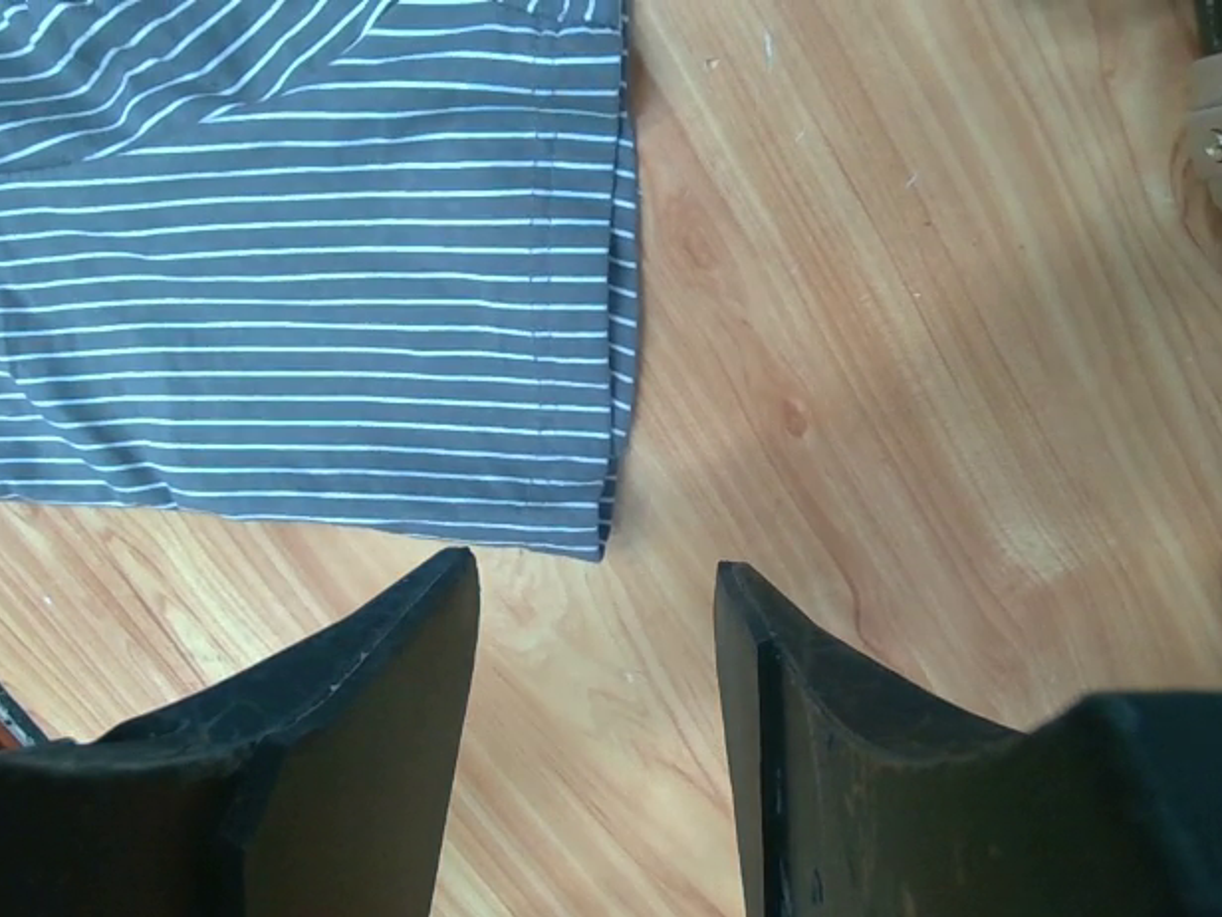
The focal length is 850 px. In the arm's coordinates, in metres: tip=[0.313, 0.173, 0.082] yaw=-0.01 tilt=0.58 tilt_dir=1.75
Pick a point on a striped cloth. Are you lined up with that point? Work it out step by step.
Striped cloth: pixel (217, 257)
Going straight down, the gripper lands at: (638, 461)
Gap right in the picture ≈ -0.107 m
Gap up in the picture ≈ 0.050 m
Picture right, in the arm's axes = (cos(yaw), sin(yaw)) = (cos(-0.01), sin(-0.01)) = (1.000, -0.010)
Picture up, in the arm's axes = (-sin(yaw), cos(yaw)) = (0.010, 1.000)
Move = gap right × picture right + gap up × picture up = -0.107 × (1.000, -0.010) + 0.050 × (0.010, 1.000) = (-0.106, 0.051) m
Target = tip + move = (0.313, 0.173) + (-0.106, 0.051) = (0.207, 0.224) m
Length of the move = √((-0.106)² + 0.051²) = 0.118 m
Lined up (within 0.02 m)? 0.118 ≥ 0.02, so no
